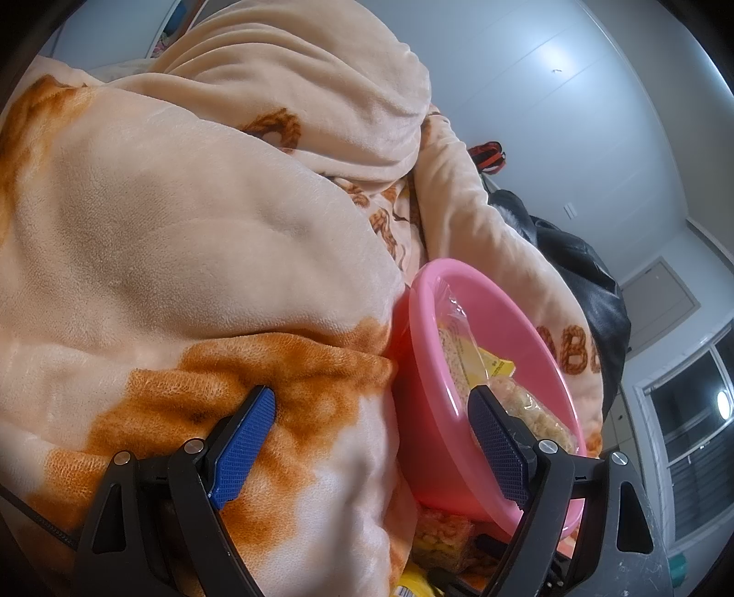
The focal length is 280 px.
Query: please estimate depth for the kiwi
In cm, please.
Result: There isn't a kiwi in this view.
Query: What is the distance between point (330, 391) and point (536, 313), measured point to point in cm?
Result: 37.8cm
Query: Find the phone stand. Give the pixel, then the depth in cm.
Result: I can't spot any phone stand.
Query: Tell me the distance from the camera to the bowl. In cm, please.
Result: 15.2cm
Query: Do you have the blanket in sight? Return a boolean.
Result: true
